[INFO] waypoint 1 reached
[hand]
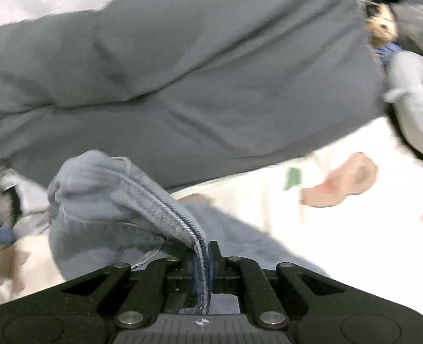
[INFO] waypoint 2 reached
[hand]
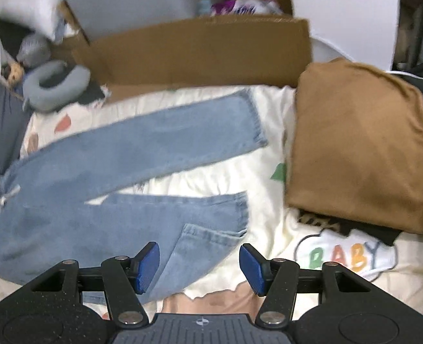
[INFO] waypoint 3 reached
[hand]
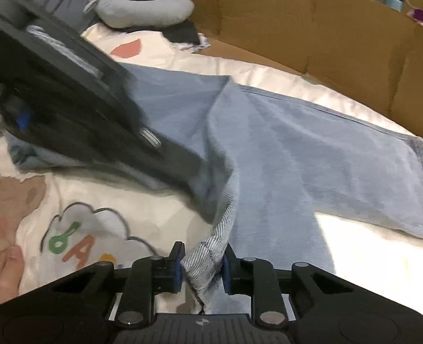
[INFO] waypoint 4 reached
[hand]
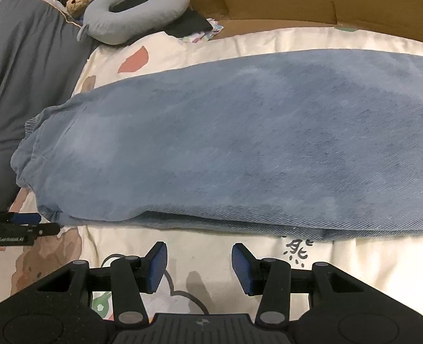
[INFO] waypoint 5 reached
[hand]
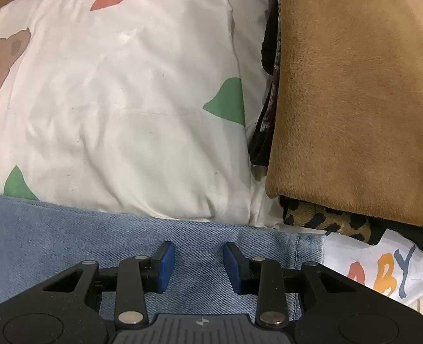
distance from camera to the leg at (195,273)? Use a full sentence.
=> Relative to the camera, the leg at (195,273) sits at a depth of 130 mm.
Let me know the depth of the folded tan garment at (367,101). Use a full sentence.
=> Relative to the camera, the folded tan garment at (367,101) sits at a depth of 108 mm.
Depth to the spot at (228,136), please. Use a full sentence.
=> Measured from the camera, the spot at (228,136) is 165 mm away.
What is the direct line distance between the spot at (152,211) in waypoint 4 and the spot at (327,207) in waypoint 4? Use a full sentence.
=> The direct distance between the spot at (152,211) in waypoint 4 and the spot at (327,207) in waypoint 4 works out to 165 mm.
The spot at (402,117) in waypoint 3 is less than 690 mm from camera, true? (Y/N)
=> Y
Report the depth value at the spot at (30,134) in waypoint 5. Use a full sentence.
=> The depth of the spot at (30,134) in waypoint 5 is 173 mm.
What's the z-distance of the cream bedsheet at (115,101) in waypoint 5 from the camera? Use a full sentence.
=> As far as I can tell, the cream bedsheet at (115,101) in waypoint 5 is 181 mm from the camera.
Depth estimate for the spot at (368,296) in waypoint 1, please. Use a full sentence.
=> The spot at (368,296) in waypoint 1 lies at roughly 58 mm from the camera.
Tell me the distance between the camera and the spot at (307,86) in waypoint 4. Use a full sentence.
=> From the lens, the spot at (307,86) in waypoint 4 is about 242 mm away.
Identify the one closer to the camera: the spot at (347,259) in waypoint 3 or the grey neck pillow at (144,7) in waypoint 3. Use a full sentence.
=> Comparing how far the spot at (347,259) in waypoint 3 and the grey neck pillow at (144,7) in waypoint 3 are from the camera, the nearer is the spot at (347,259) in waypoint 3.
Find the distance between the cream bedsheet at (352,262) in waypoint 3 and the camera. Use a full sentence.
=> The camera sees the cream bedsheet at (352,262) in waypoint 3 at a depth of 210 mm.
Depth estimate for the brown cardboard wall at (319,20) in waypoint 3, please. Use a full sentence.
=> Seen from the camera, the brown cardboard wall at (319,20) in waypoint 3 lies at a depth of 392 mm.
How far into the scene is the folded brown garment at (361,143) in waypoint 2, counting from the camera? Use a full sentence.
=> The distance from the camera to the folded brown garment at (361,143) in waypoint 2 is 335 mm.
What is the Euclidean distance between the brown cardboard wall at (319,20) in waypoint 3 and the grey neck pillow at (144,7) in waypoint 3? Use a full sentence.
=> Going straight from the brown cardboard wall at (319,20) in waypoint 3 to the grey neck pillow at (144,7) in waypoint 3 covers 428 mm.
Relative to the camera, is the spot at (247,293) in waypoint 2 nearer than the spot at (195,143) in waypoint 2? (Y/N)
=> Y
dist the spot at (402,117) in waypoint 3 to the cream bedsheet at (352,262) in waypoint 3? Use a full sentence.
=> The distance separating the spot at (402,117) in waypoint 3 and the cream bedsheet at (352,262) in waypoint 3 is roughly 326 mm.
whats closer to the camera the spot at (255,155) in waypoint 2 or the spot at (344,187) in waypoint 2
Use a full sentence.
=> Weighing the spot at (255,155) in waypoint 2 against the spot at (344,187) in waypoint 2 for camera distance, the nearer is the spot at (344,187) in waypoint 2.
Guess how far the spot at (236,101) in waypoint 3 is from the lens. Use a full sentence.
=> The distance between the lens and the spot at (236,101) in waypoint 3 is 369 mm.
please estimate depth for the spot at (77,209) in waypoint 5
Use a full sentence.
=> The spot at (77,209) in waypoint 5 has a depth from the camera of 154 mm.
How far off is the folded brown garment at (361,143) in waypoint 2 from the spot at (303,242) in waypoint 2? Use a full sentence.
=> The vector from the spot at (303,242) in waypoint 2 to the folded brown garment at (361,143) in waypoint 2 has a length of 191 mm.
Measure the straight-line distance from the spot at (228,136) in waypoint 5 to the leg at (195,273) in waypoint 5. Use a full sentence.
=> The Euclidean distance from the spot at (228,136) in waypoint 5 to the leg at (195,273) in waypoint 5 measures 93 mm.
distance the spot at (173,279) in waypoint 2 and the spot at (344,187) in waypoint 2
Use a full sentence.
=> The segment joining the spot at (173,279) in waypoint 2 and the spot at (344,187) in waypoint 2 has a length of 323 mm.
